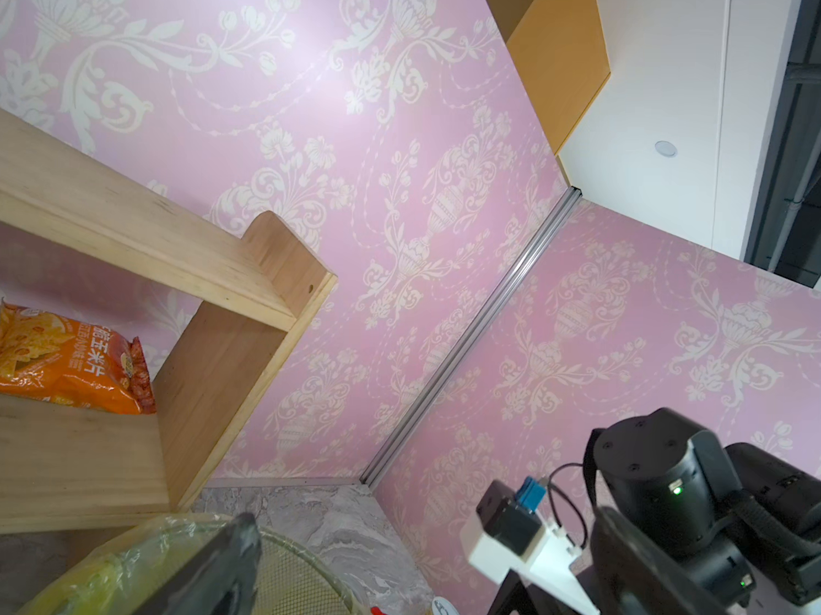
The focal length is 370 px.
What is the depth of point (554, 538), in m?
0.242
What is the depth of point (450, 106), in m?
0.660
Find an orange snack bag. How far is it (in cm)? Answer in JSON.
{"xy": [58, 359], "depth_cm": 35.9}
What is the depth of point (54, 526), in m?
0.292
